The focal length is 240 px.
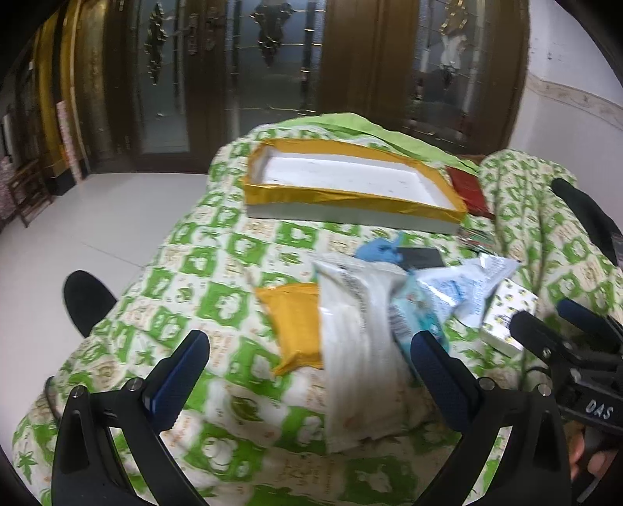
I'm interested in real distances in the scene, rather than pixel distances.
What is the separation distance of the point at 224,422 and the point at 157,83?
1.735 metres

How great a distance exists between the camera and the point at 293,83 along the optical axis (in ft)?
3.016

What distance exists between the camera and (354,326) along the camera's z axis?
13.2 centimetres

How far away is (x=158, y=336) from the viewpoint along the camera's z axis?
169 mm

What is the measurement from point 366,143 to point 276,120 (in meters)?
0.865

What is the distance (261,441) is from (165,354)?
0.093 meters

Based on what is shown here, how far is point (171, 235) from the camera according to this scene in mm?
270

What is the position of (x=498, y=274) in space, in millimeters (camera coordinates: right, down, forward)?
(227, 16, 222)

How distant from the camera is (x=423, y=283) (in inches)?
8.23

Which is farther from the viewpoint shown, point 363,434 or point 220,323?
point 220,323

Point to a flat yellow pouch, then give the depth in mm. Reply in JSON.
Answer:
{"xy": [297, 325], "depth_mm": 160}

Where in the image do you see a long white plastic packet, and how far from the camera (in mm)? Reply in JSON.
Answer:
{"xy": [360, 343], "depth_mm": 128}

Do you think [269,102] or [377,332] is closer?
[377,332]

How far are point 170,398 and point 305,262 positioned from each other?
18.2cm

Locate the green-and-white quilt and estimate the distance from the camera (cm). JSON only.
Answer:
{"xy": [203, 273], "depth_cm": 21.5}

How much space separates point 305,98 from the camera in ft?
3.164

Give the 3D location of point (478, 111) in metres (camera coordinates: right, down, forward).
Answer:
(0.810, -0.723, 0.766)

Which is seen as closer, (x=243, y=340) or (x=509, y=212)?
(x=243, y=340)

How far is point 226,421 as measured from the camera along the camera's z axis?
0.396ft

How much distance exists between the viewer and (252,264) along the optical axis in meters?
0.226
